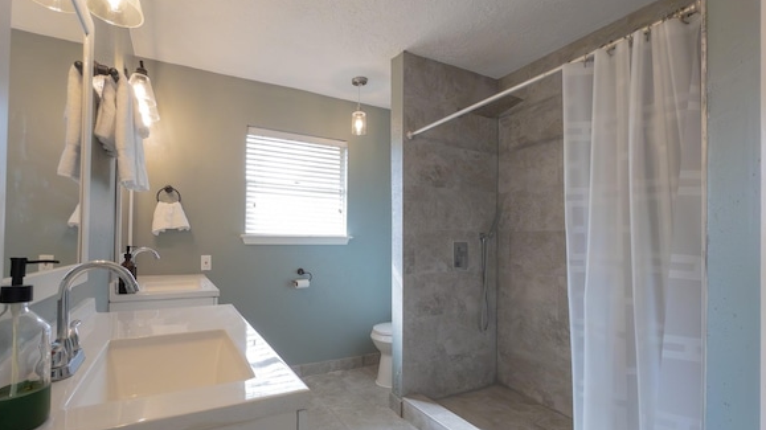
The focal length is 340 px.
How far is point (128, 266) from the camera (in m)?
1.871
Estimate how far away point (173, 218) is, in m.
2.268
